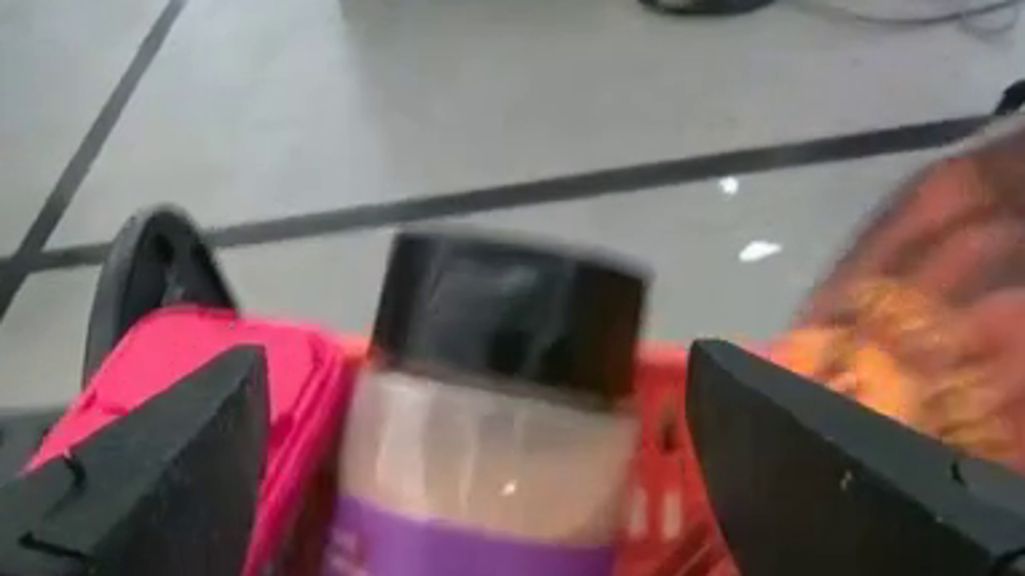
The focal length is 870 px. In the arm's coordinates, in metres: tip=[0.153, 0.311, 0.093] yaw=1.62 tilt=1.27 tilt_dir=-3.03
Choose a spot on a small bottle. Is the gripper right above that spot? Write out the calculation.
Small bottle: pixel (496, 454)
Spot straight below the gripper: (502, 513)
Offset right in the image ≈ 0.000 m
Offset up in the image ≈ 0.007 m
Image right, in the arm's axes = (cos(yaw), sin(yaw)) = (cos(1.62), sin(1.62)) = (-0.049, 0.999)
Image up, in the arm's axes = (-sin(yaw), cos(yaw)) = (-0.999, -0.049)
Move = offset right · image right + offset up · image up = 0.000 · (-0.049, 0.999) + 0.007 · (-0.999, -0.049) = (-0.007, 0.000) m
Goal = tip + move = (0.153, 0.311) + (-0.007, 0.000) = (0.146, 0.311) m
Distance to move = √((-0.007)² + 0.000²) = 0.007 m
Lined up (within 0.02 m)? 0.007 < 0.02, so yes
